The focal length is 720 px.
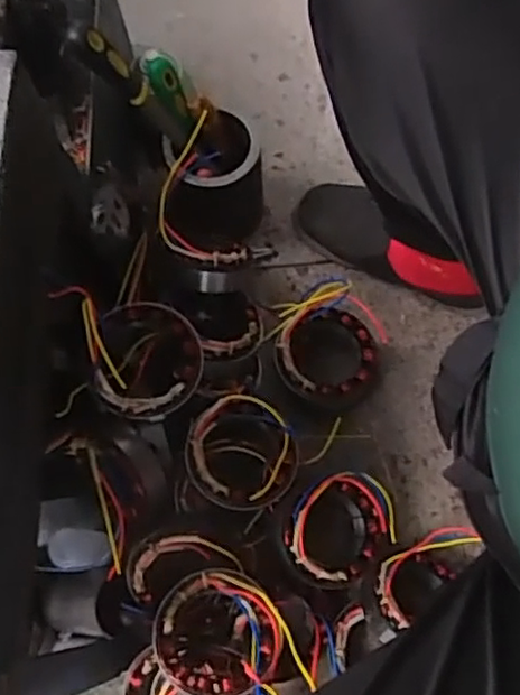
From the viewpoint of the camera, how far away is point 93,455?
2.307ft

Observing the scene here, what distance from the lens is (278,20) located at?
3.618 ft

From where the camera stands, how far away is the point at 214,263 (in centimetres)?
79.5

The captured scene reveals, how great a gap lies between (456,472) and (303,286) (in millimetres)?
520

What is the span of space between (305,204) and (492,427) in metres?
0.59

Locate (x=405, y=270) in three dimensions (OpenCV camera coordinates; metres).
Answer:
(0.178, -0.091, 0.877)

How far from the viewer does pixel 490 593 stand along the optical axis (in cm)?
45.5

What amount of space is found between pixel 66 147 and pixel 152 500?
0.36m

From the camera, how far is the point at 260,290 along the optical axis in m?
0.94

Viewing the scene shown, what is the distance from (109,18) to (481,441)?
2.059 feet

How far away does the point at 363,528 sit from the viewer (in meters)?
0.76

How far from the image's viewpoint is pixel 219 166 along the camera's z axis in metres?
0.84

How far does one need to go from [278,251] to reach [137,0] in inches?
18.08

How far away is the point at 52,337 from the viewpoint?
2.527 ft

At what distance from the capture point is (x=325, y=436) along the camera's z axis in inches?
33.72

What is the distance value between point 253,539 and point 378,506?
13.8 centimetres

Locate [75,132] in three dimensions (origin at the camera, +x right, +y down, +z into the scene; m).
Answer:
(-0.181, -0.210, 0.724)

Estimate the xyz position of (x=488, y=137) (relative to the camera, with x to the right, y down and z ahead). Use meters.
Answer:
(0.146, -0.133, 0.462)
